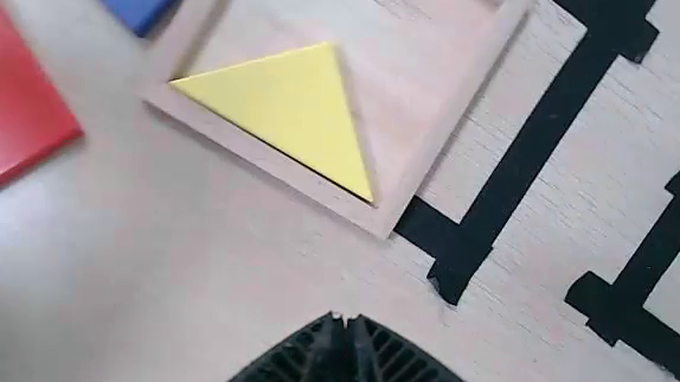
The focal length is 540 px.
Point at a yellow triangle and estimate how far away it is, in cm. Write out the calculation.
Position in the image: (295, 104)
Endpoints: (270, 145), (331, 43)
Size in the image = √((331 - 270)² + (145 - 43)²) = 119 px
Real size ≈ 4.9 cm
Depth = focal length × real size / size in the image = 540 × 4.9 / 119 = 22.2 cm
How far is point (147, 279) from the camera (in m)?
0.236
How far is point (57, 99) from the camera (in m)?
0.223
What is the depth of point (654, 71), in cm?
24.4
